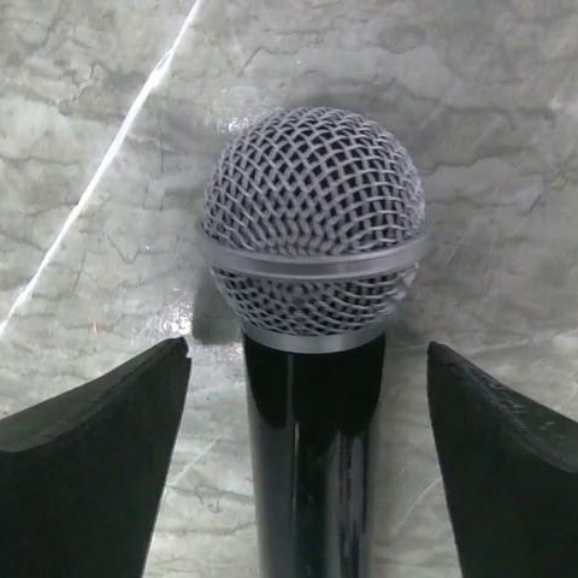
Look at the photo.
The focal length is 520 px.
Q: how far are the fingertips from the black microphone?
Roughly 51 mm.
